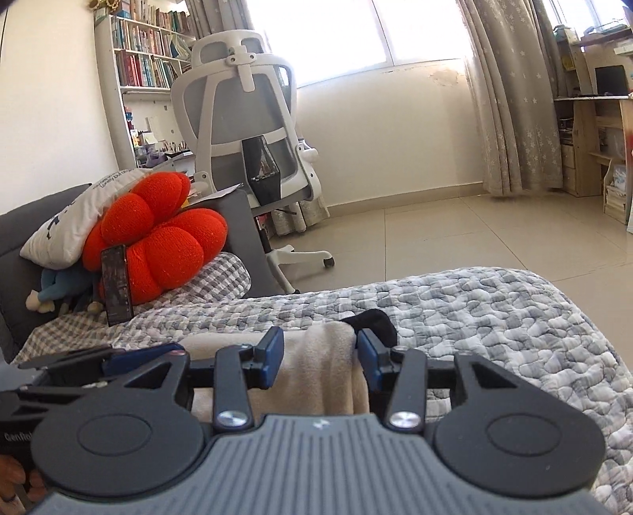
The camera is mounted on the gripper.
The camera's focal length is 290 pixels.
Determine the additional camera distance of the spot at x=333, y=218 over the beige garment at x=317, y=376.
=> 83.1 inches
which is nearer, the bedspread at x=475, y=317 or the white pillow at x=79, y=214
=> The bedspread
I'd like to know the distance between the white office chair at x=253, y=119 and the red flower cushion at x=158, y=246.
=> 27.2 inches
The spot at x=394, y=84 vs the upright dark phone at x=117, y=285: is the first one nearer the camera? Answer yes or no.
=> No
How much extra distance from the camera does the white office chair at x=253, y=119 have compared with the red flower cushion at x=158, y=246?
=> 18.1 inches
